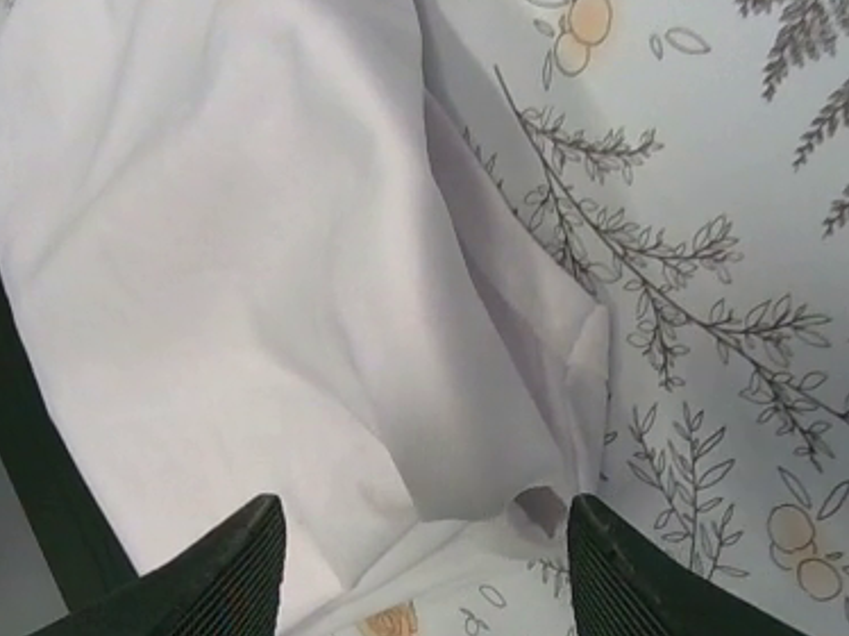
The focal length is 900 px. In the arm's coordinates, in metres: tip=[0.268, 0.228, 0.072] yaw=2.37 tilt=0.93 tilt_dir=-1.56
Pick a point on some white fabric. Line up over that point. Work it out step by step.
White fabric: at (278, 287)
Where the gripper would land: (463, 497)
Gap right in the picture ≈ -0.079 m
Gap up in the picture ≈ 0.027 m
Picture right, in the arm's axes = (cos(yaw), sin(yaw)) = (cos(2.37), sin(2.37)) = (-0.717, 0.697)
Picture up, in the arm's axes = (-sin(yaw), cos(yaw)) = (-0.697, -0.717)
Move = gap right × picture right + gap up × picture up = -0.079 × (-0.717, 0.697) + 0.027 × (-0.697, -0.717) = (0.038, -0.074) m
Goal = tip + move = (0.268, 0.228) + (0.038, -0.074) = (0.306, 0.154) m
Length of the move = √(0.038² + (-0.074)²) = 0.083 m
Already lined up (within 0.02 m)? 0.083 ≥ 0.02, so no
